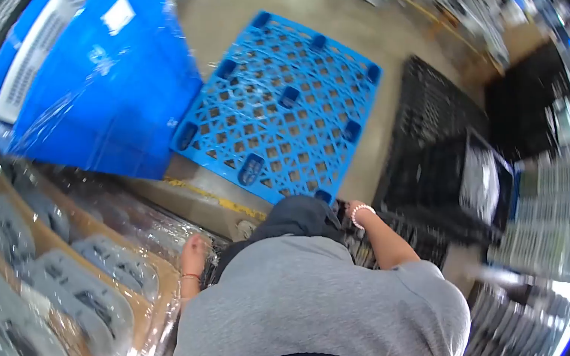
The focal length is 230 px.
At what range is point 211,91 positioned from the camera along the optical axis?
125.1cm

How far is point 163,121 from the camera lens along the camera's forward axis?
1053mm

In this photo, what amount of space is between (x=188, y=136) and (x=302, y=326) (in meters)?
1.365

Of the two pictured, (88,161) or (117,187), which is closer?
(88,161)

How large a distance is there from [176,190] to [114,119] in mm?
732

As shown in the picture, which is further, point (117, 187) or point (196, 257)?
point (117, 187)

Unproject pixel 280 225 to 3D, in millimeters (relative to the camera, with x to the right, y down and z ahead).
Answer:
(-9, 118, 571)

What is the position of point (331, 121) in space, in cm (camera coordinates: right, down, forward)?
(27.9, -33.3, 133.0)

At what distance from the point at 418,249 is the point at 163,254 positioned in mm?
1555

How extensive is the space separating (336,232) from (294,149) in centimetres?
82.9

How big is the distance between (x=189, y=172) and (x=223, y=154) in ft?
0.889

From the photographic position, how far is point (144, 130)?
88.2cm

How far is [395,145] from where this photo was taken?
1371mm

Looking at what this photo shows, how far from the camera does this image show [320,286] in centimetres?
21.4

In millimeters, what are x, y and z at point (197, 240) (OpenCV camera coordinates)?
(-219, 161, 547)

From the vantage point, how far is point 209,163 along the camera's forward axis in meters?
1.246

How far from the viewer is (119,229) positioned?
664 mm

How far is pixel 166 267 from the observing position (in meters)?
0.611

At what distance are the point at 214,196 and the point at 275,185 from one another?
0.375 metres

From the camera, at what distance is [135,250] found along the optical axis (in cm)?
59.8
